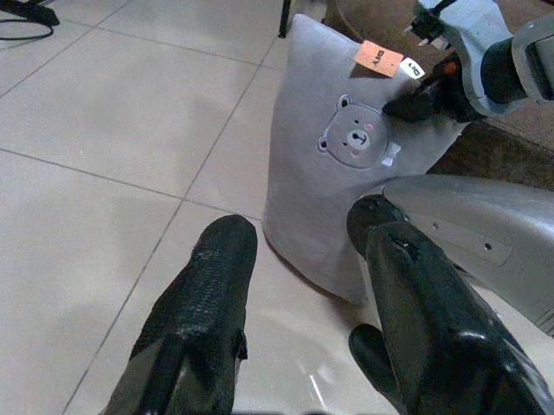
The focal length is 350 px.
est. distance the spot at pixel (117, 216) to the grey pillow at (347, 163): 0.493 meters
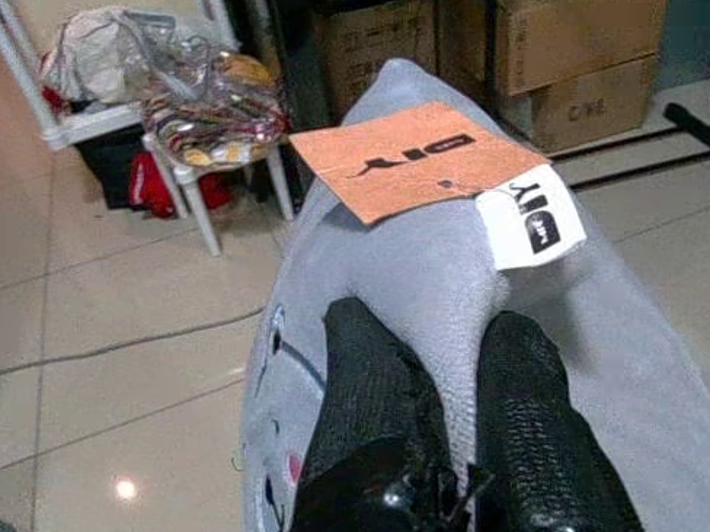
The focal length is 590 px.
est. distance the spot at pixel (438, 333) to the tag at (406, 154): 0.072 meters
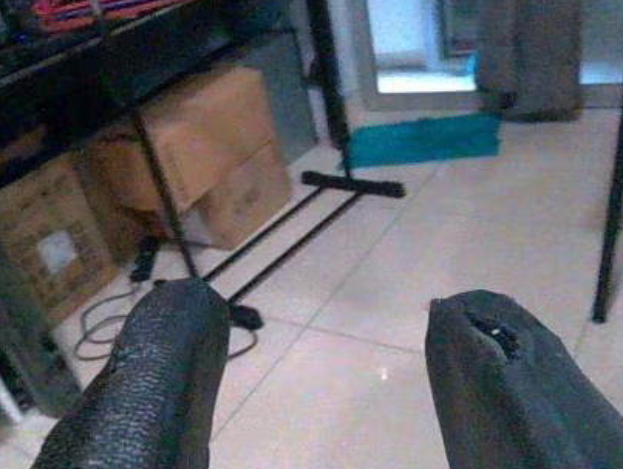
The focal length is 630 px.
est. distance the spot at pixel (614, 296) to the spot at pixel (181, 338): 1.366 meters
